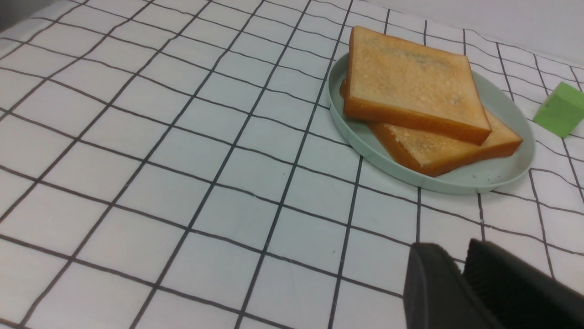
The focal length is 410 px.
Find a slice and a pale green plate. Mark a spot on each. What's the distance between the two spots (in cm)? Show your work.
Slice: pixel (412, 88), depth ≈ 33.2 cm
Pale green plate: pixel (479, 177), depth ≈ 32.5 cm
Offset across the image ≈ 8.7 cm
Depth offset = 33.2 − 32.5 = 0.7 cm
Distance = √(offset across the image² + depth offset²) = √(8.7² + 0.7²) = 8.7 cm
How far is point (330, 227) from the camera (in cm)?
26.2
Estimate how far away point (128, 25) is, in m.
0.37
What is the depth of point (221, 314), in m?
0.21
